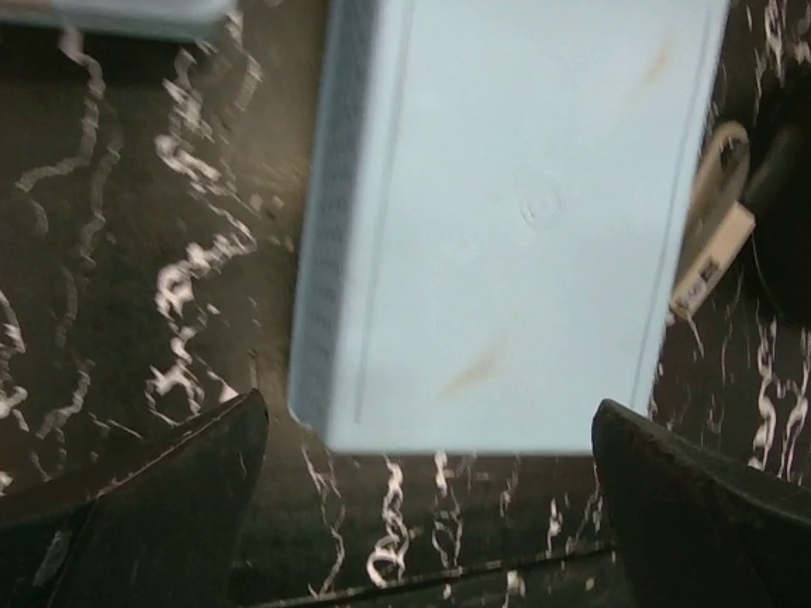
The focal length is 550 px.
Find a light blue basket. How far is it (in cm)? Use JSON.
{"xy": [507, 140], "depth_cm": 26.4}
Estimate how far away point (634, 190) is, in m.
0.295
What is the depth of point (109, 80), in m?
0.274
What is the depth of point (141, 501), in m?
0.086
